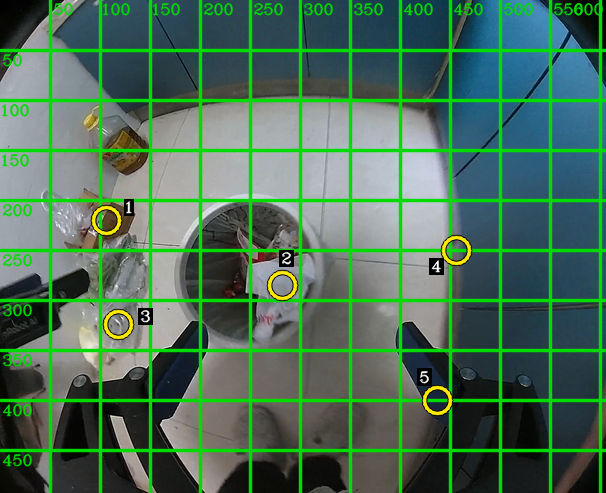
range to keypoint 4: 51.2 cm
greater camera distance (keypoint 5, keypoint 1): Keypoint 1
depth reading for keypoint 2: 33.1 cm
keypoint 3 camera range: 53.4 cm
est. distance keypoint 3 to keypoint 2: 60.2 cm
